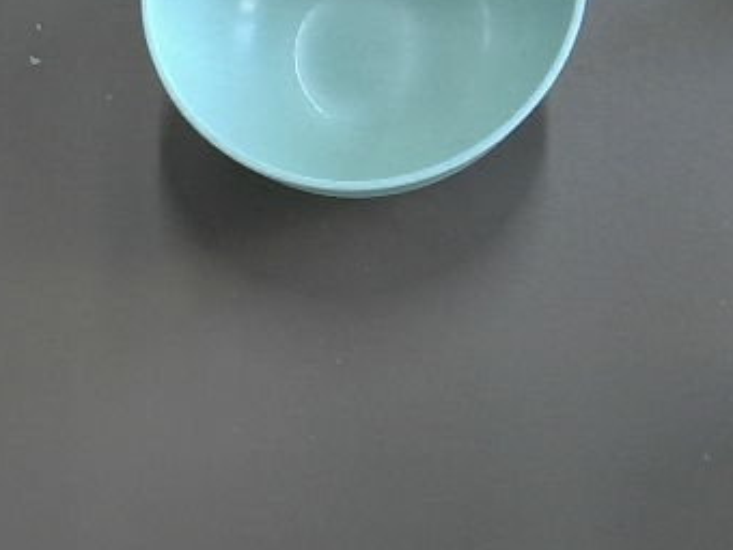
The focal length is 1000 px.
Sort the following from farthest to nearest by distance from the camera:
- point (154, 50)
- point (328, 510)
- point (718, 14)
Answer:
1. point (718, 14)
2. point (328, 510)
3. point (154, 50)

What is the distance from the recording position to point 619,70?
353 mm

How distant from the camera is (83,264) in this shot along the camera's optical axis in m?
0.35

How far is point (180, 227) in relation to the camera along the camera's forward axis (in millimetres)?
354

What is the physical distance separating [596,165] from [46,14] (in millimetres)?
209

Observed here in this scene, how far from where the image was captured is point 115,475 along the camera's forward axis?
337 millimetres

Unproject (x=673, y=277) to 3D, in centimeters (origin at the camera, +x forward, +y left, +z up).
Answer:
(33.7, -10.1, -0.1)

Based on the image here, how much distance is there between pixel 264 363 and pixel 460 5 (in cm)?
14.0

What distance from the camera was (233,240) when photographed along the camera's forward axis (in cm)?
35.1

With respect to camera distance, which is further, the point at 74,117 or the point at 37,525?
the point at 74,117

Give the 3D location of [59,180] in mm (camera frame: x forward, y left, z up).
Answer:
(362, 112, 35)

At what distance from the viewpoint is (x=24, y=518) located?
1.103 feet

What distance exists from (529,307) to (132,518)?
15.3 centimetres

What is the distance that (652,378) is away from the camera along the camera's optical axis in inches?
13.01

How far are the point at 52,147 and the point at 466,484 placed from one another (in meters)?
0.19

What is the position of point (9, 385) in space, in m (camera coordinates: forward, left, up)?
(0.347, 0.127, -0.039)

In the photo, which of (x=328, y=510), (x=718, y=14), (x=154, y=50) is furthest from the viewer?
(x=718, y=14)

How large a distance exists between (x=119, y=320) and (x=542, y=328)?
0.15 metres

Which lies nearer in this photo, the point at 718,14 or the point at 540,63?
the point at 540,63

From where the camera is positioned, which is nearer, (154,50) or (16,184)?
(154,50)

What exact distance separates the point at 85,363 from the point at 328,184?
0.12m

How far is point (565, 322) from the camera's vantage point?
0.34m

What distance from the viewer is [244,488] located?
0.33m
